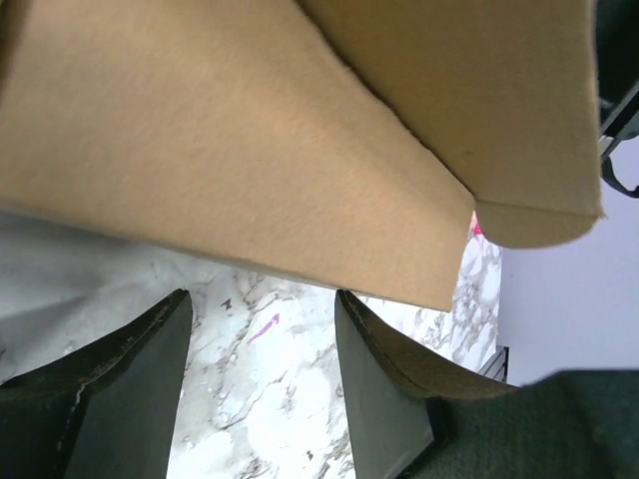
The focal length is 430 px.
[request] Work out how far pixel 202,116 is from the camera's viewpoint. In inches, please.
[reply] 2.7 inches
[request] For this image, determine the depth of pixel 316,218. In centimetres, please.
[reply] 9.8 centimetres
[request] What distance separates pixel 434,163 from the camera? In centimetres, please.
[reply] 14.3 centimetres
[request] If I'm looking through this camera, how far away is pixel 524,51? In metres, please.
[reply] 0.082 metres
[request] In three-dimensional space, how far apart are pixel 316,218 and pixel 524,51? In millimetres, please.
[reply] 51 millimetres
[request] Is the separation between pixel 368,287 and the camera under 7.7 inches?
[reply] Yes
